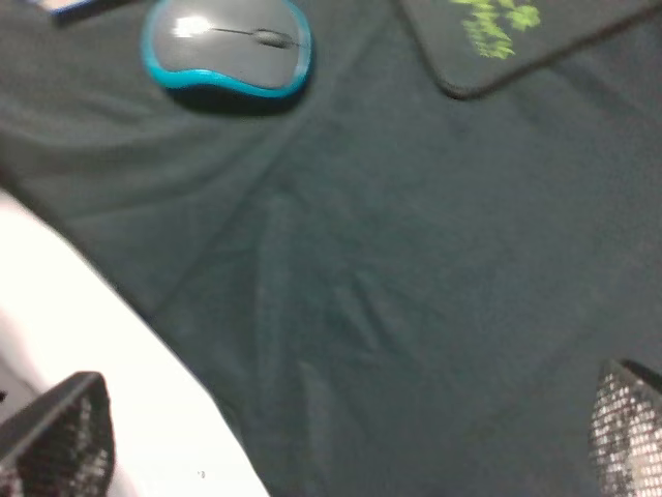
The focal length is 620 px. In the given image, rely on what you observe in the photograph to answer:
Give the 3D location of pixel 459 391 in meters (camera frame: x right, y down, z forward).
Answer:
(0.075, 0.080, 0.357)

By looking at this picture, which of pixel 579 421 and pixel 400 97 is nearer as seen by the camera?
pixel 579 421

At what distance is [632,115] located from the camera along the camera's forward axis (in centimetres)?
35.6

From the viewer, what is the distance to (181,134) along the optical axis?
1.273 feet

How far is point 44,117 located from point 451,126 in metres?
0.25

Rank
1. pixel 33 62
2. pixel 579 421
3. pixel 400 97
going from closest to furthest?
1. pixel 579 421
2. pixel 400 97
3. pixel 33 62

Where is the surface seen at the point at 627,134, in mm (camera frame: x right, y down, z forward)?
(169, -67, 356)

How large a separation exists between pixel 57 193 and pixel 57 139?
34mm

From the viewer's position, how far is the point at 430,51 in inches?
14.59

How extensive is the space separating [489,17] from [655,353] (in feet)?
0.69

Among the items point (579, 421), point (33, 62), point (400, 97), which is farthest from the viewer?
point (33, 62)

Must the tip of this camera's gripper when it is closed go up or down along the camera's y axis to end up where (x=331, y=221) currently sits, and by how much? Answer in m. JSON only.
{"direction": "up", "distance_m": 0.049}

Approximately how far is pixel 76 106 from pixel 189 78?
0.290ft

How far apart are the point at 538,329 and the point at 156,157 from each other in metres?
0.25

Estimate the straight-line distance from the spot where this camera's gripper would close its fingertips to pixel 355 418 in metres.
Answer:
0.25

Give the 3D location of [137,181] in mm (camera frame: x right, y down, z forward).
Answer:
(-119, -44, 389)

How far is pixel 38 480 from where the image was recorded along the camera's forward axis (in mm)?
97

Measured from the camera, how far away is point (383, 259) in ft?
1.20

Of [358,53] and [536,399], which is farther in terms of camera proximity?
[358,53]

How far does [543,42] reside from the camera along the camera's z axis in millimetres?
363

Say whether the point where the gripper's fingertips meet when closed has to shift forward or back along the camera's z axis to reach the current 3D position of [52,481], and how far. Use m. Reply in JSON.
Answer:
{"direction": "back", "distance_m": 0.020}

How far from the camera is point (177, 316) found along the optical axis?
0.38 m

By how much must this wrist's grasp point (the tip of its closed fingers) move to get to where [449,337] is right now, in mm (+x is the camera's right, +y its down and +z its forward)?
(65, 18, 240)

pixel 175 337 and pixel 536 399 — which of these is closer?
pixel 536 399

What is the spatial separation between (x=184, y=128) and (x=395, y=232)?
146mm

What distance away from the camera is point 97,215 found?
0.39 m

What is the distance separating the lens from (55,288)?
1.270 feet
